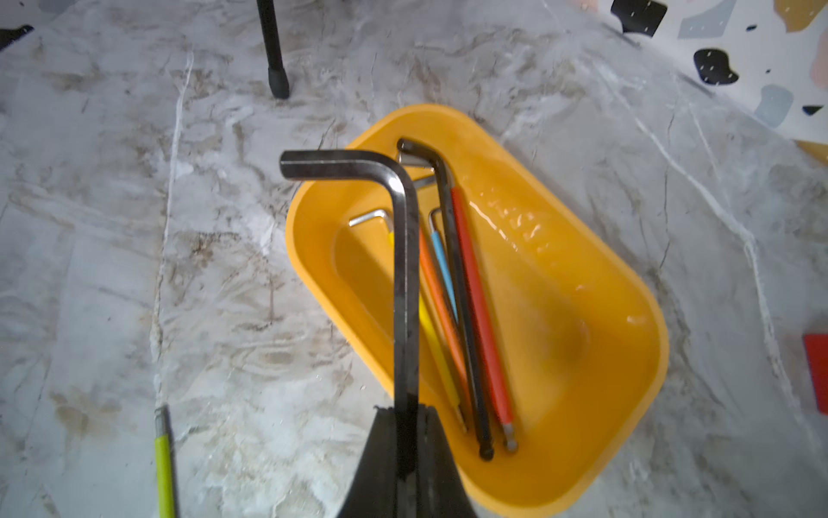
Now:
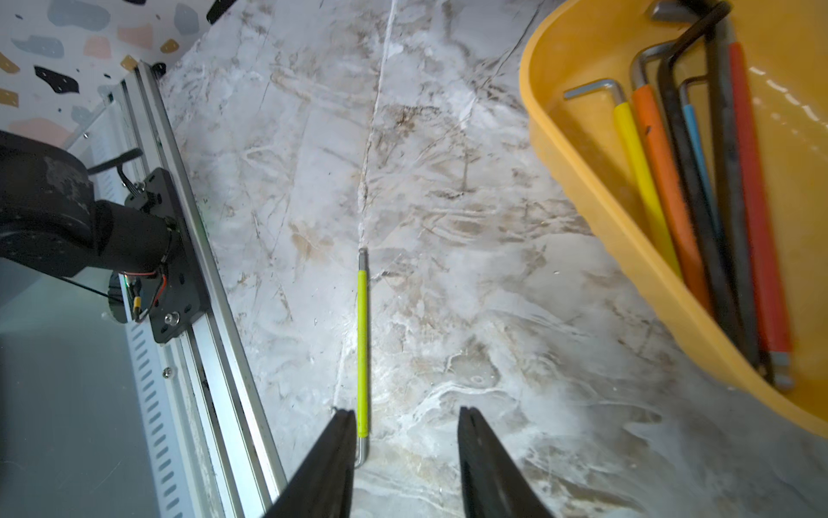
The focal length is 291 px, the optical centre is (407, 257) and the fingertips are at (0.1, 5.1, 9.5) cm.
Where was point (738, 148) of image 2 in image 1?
[465, 269]
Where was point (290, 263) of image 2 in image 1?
[55, 449]
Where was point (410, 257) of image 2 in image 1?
[221, 403]
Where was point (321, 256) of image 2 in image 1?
[104, 428]
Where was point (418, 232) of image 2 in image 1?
[227, 373]
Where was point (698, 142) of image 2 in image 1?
[444, 262]
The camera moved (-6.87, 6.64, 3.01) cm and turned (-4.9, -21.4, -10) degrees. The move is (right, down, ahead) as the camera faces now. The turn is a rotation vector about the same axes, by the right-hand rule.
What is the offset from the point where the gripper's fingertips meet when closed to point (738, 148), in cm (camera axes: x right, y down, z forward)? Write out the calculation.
In image 1: (465, 269)
Lens distortion: small
Corrected for the turn = (465, 269) rotated by (4.9, 21.4, 10) degrees = (591, 266)
Shift in x = 591 − 738 = -147 px
Pixels from centre = 591 − 407 = 184 px
Depth = (focal length × move right − pixels from centre × move ahead) / shift = (291 × (-6.87) − 184 × 3.01) / (-147) = (-1999.17 − 553.84) / (-147) = -2553.01 / (-147) = 17.4 cm
Right of the camera ≈ 19.8 cm
Down from the camera ≈ -6.0 cm
From the fingertips = (right, down, depth) − fingertips = (19.8, -6.0, 17.4) − (0.1, 5.1, 9.5) = (19.7, -11.1, 7.9) cm
If I closed now, would that point be between the fingertips? no
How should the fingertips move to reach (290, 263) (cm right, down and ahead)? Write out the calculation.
In image 1: (55, 449)
Lens distortion: small, but non-square pixels can throw off triangulation
Depth ≈ 28.4 cm
Right of the camera = (x − centre x) × depth / focal length = (290 − 407) × 28.4 / 291 = -11.4 cm
Down from the camera = (y − centre y) × depth / focal length = (263 − 257) × 28.4 / 291 = 0.6 cm
From the fingertips = (right, down, depth) − fingertips = (-11.4, 0.6, 28.4) − (0.1, 5.1, 9.5) = (-11.5, -4.5, 18.9) cm
If I closed now, would that point be between the fingertips? no
